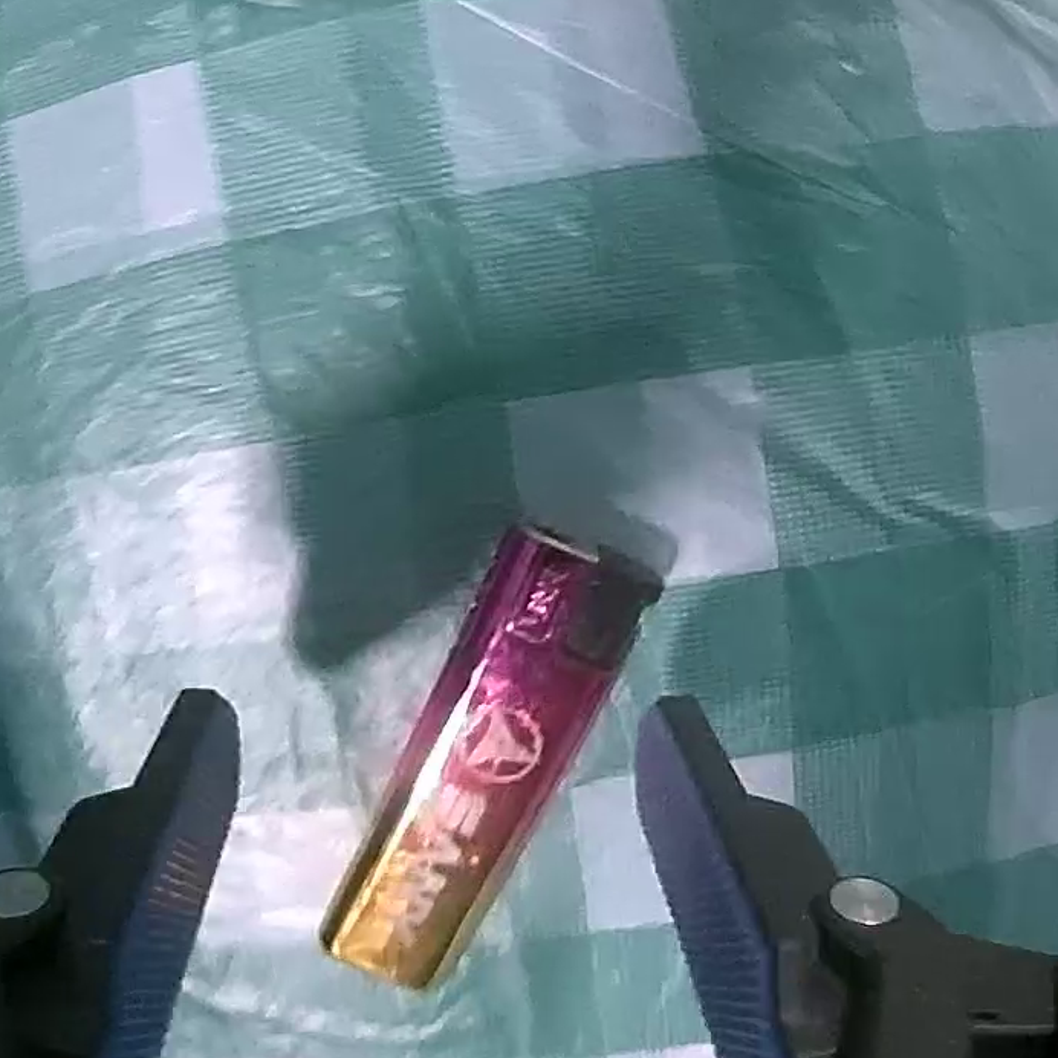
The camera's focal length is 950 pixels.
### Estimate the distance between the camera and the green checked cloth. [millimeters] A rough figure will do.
118

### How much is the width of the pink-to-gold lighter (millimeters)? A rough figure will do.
23

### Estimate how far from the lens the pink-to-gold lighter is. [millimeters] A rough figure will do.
129

